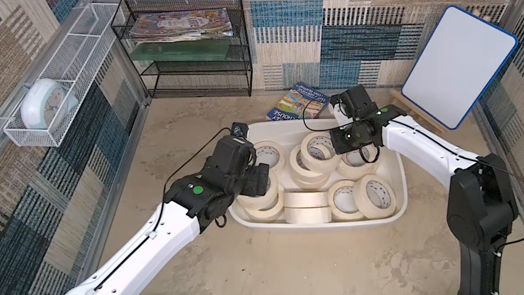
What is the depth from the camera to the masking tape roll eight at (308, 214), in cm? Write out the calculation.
Opposite edges: (285, 214), (332, 214)
Actual span ≈ 11.7 cm
Span in pixels = 332 − 285 = 47 px
Focal length ≈ 350 px
Depth = focal length × actual span / span in pixels = 350 × 11.7 / 47 = 87.1 cm
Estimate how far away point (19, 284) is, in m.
0.704
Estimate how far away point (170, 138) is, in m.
1.137
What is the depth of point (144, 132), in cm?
113.9
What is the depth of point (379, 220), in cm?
86.4
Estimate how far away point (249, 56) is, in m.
1.138
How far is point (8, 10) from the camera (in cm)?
69.2
